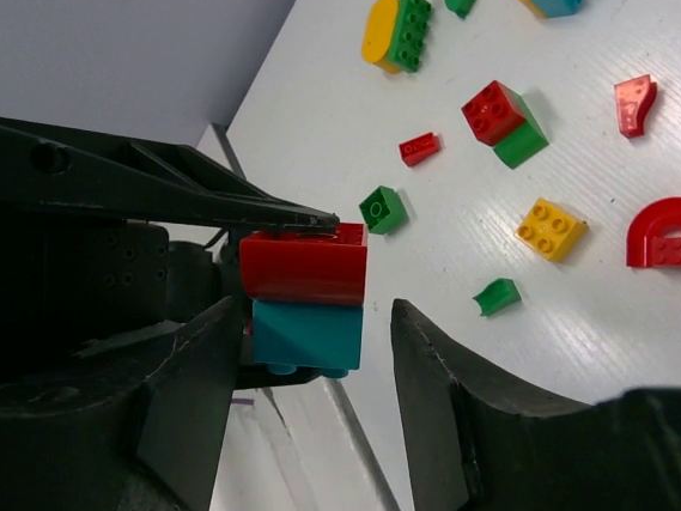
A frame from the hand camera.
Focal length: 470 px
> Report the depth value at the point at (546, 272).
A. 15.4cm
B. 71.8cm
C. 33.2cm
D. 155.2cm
C.
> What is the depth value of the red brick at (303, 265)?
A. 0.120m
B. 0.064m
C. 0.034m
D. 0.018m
A.
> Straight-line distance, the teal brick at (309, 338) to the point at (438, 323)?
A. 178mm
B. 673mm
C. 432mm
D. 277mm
D.
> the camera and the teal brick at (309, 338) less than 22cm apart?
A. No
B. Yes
B.
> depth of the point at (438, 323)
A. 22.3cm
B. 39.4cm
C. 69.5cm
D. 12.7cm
B.
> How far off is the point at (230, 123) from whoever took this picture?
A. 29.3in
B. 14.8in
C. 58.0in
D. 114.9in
A.
